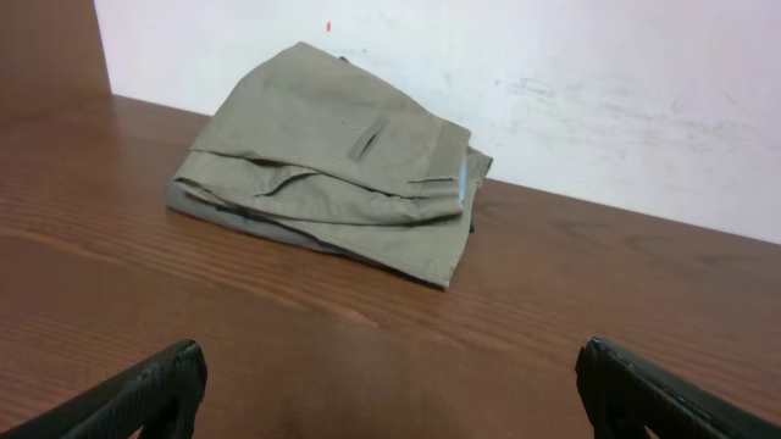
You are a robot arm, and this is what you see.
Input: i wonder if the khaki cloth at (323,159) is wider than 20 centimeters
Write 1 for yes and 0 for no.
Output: 1
